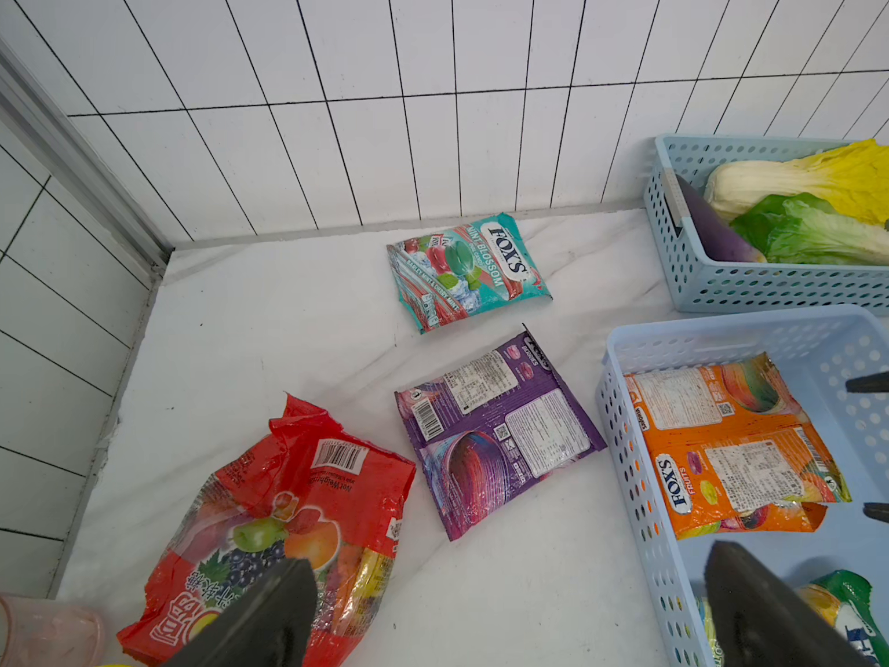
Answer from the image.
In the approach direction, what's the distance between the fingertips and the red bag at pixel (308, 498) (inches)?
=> 5.6 in.
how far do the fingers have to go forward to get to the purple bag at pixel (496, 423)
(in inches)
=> 8.6 in.
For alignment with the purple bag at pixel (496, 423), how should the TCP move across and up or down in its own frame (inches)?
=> Right 0.3 in, down 4.8 in.
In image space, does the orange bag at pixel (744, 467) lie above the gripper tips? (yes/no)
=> Yes.
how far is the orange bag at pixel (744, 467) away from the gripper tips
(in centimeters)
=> 30.3 cm.
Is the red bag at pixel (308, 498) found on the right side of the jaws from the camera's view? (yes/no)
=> No.
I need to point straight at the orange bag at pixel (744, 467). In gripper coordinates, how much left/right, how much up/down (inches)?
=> Right 8.1 in, down 5.2 in.
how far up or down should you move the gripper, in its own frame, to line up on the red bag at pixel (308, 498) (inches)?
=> Down 5.1 in.
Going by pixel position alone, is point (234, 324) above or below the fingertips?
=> Above.
